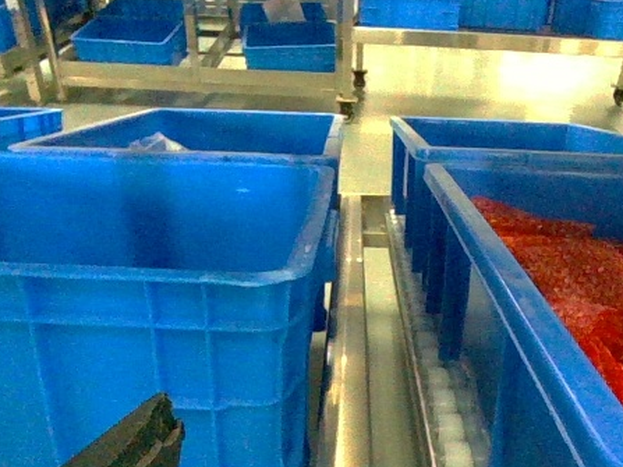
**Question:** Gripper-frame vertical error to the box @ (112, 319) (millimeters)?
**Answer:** 85 millimetres down.

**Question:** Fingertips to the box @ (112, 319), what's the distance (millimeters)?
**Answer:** About 226 millimetres.

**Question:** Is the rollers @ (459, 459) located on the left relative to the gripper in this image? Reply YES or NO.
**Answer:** NO.

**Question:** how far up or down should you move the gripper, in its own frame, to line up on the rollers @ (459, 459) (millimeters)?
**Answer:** 246 millimetres down.

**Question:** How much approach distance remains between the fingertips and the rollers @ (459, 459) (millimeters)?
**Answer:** About 218 millimetres.

